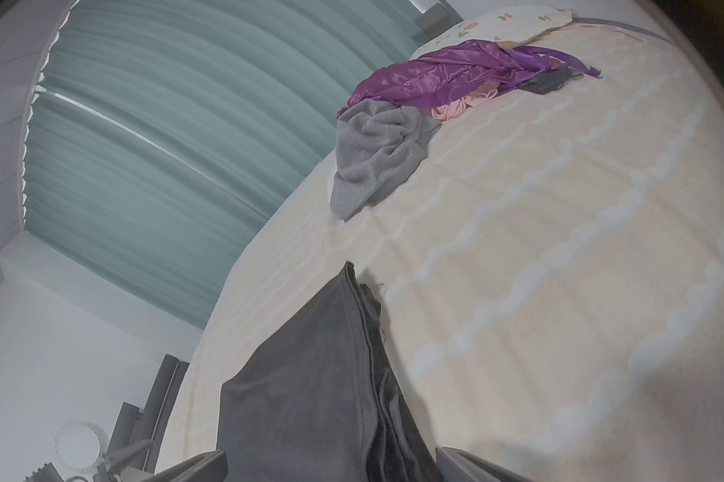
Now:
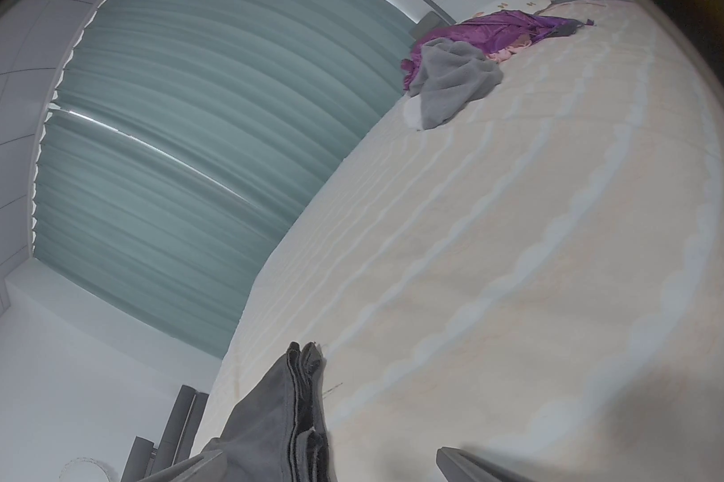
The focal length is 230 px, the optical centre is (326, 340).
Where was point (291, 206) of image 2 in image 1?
[271, 197]
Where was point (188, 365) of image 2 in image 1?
[172, 335]
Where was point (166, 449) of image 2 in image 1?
[149, 413]
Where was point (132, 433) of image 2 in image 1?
[119, 399]
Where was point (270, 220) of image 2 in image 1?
[249, 210]
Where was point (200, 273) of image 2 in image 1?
[183, 254]
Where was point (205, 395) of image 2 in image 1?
[186, 364]
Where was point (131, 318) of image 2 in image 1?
[119, 290]
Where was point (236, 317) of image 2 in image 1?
[217, 295]
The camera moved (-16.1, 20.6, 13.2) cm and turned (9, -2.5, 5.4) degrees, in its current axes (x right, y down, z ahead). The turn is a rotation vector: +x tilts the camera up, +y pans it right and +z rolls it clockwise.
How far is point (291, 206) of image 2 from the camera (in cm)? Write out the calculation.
Match in image 1: (271, 197)
Lens distortion: too large to triangulate
Depth ≈ 144.0 cm
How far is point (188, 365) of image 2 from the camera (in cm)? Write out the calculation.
Match in image 1: (172, 335)
Lens distortion: too large to triangulate
Depth ≈ 215.5 cm
